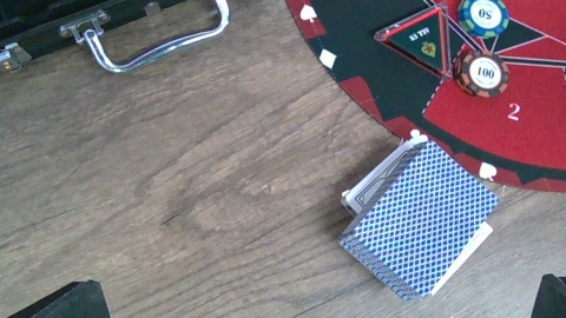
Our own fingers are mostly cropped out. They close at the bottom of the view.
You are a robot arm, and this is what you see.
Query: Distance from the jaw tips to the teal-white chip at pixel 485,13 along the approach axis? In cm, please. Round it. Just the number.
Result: 32
